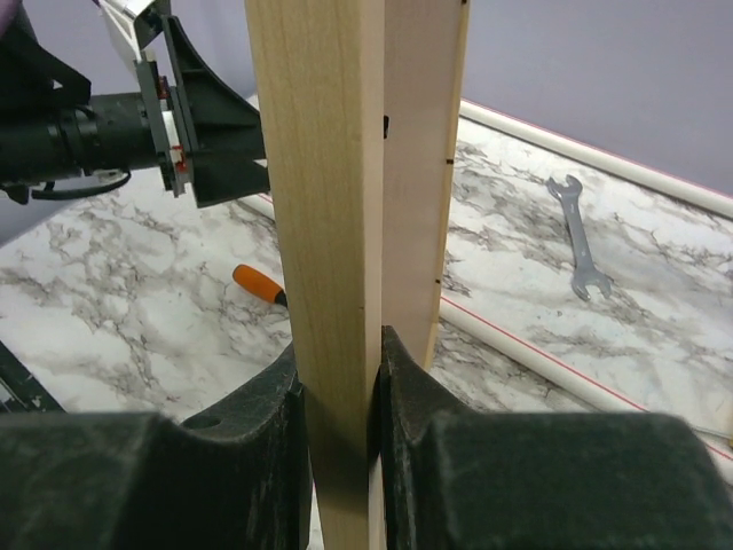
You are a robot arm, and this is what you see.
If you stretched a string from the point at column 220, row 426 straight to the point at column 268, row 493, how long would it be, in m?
~0.013 meters
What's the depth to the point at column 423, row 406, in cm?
~8.3 centimeters
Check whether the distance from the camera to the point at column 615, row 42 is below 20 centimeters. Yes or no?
no
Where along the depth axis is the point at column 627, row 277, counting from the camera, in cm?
~55.5 centimeters
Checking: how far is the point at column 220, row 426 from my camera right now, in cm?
~7.3 centimeters
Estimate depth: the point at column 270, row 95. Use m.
~0.072 meters
